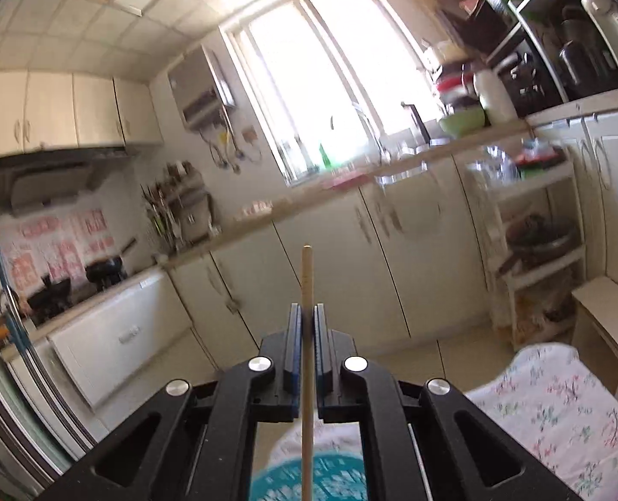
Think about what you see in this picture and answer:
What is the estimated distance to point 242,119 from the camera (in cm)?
150.9

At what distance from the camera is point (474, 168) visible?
641 mm

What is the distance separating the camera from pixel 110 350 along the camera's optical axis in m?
0.83

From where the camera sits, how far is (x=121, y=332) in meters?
0.91

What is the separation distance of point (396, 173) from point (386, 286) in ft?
1.43

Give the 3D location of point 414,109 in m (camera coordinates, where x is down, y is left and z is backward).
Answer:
(-0.717, -0.539, -1.131)

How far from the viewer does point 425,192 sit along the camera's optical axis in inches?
29.52

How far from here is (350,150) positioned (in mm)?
1436

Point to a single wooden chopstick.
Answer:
(306, 287)

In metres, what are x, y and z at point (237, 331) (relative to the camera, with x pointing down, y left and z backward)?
(0.415, 0.368, -1.281)

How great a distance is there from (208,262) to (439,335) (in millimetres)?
1107

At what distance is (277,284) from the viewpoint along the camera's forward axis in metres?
1.13

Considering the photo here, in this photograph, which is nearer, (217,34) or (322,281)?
(322,281)

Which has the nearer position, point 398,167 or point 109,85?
point 398,167

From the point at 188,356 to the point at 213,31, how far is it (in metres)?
2.21

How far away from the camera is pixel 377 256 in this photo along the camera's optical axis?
978 millimetres

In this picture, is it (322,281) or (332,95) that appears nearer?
(322,281)

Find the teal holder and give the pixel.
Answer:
[334,485]

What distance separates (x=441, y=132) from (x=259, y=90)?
1.15 metres
